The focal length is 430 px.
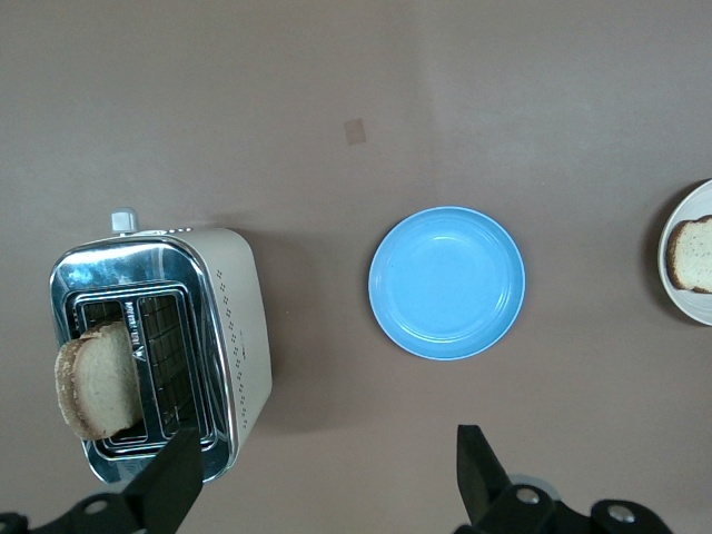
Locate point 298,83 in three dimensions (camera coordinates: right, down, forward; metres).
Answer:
(-0.076, -0.235, 0.537)

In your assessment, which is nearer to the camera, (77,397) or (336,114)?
(77,397)

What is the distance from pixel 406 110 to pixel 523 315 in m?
0.308

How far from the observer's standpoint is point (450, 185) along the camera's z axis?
0.553 m

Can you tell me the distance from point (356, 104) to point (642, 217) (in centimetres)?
39.8

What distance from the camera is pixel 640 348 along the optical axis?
1.906 ft

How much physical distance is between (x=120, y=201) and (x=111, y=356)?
0.251 meters

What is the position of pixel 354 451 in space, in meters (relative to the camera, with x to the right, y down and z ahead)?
(-0.007, 0.253, 0.606)

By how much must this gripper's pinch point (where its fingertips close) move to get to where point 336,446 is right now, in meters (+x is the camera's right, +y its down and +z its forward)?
(-0.022, 0.184, 0.440)

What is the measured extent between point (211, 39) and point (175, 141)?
0.439 ft

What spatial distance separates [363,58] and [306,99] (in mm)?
86

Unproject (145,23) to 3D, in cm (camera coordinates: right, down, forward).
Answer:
(-26.5, -30.7, 52.8)

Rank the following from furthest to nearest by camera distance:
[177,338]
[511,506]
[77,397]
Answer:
[177,338] → [77,397] → [511,506]

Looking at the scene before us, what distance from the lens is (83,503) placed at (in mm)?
104

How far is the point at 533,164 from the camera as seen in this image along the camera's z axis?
0.548m

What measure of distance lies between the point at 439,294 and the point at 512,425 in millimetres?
217

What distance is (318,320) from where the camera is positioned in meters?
0.579

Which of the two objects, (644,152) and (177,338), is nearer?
(177,338)

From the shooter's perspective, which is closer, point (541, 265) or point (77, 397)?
point (77, 397)

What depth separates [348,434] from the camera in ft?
1.975

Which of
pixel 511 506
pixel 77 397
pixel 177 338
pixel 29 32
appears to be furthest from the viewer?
pixel 29 32

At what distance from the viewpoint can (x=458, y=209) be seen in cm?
53.7

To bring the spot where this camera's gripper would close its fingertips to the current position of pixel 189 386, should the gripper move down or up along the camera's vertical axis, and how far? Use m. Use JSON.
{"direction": "down", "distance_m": 0.056}

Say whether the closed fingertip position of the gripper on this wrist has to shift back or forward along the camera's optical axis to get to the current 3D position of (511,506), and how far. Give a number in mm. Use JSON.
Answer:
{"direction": "back", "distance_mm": 64}

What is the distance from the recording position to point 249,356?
1.570 feet

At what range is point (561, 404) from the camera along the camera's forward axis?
1.946 ft

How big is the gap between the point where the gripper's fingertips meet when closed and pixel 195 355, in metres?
0.275
